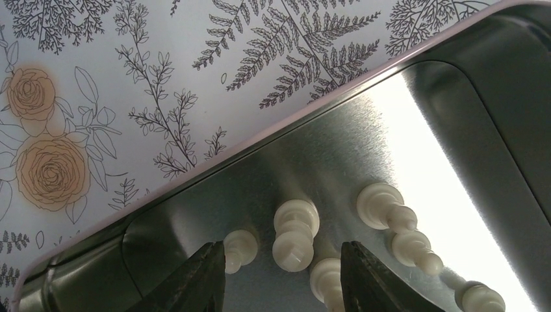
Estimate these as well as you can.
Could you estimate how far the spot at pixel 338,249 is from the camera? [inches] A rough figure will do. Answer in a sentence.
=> In camera coordinates, the spot at pixel 338,249 has a depth of 5 in.
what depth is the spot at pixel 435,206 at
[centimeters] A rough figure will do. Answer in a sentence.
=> In camera coordinates, the spot at pixel 435,206 has a depth of 12 cm.
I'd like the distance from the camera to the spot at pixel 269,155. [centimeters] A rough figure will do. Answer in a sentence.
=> Measured from the camera, the spot at pixel 269,155 is 13 cm away.
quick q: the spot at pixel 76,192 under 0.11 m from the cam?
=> no
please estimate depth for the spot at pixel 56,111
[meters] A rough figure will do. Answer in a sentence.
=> Measured from the camera, the spot at pixel 56,111 is 0.14 m away.
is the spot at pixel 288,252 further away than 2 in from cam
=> yes
